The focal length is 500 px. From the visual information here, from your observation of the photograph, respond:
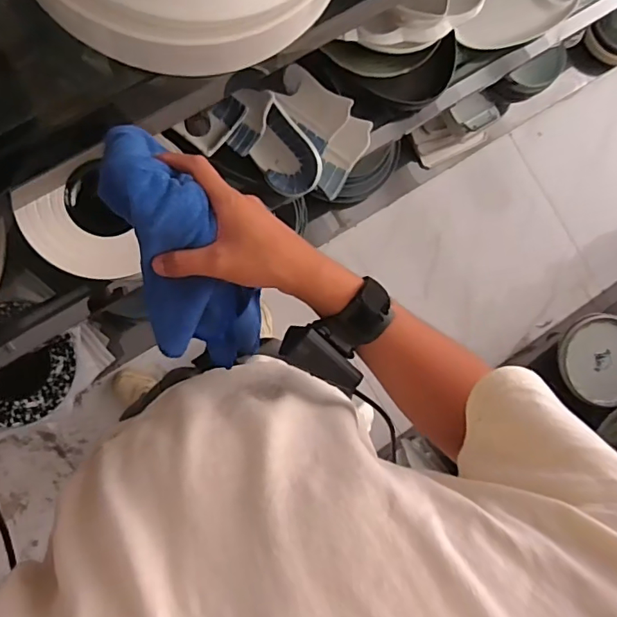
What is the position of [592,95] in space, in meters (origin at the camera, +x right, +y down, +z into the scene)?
(0.924, -0.701, 1.651)

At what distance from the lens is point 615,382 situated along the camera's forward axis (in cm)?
141.2

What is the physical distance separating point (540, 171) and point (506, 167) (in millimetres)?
212

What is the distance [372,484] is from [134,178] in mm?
255

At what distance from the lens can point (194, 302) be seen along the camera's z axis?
1.300 feet

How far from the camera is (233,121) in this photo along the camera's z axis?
2.386 ft

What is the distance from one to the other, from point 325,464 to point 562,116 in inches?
67.27

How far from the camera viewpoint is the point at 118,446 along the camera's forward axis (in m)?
0.405

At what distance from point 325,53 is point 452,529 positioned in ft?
2.389

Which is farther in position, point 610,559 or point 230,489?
point 230,489

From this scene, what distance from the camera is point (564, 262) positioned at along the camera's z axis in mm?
1564

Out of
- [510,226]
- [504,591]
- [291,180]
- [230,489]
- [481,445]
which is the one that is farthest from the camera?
[510,226]

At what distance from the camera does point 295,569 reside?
22.7cm

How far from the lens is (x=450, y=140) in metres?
1.356

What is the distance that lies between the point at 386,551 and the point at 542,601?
6.1cm

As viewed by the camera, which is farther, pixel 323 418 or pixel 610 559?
pixel 323 418

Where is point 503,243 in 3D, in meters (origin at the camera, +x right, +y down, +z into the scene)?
(0.574, -0.198, 1.508)

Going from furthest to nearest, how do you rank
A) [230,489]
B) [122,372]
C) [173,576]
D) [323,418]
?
[122,372] → [323,418] → [230,489] → [173,576]

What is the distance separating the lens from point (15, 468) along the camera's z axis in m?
1.314

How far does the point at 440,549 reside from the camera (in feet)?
0.729

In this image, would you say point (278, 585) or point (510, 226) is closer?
point (278, 585)

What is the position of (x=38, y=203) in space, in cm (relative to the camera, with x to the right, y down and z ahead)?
(-31.5, -12.2, 56.3)

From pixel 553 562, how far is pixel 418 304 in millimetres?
1347
